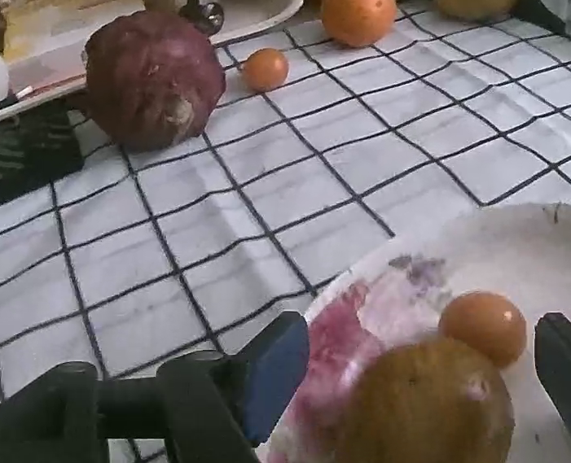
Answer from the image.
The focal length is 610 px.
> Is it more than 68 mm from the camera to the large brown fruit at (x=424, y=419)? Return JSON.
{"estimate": true}
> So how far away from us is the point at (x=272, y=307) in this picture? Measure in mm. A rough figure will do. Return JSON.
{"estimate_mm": 247}
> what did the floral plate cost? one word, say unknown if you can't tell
Unknown
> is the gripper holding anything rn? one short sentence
No, the fingers look open and aren't gripping anything.
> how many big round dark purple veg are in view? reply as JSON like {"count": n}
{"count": 1}
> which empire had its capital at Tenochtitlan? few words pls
The Aztec Empire
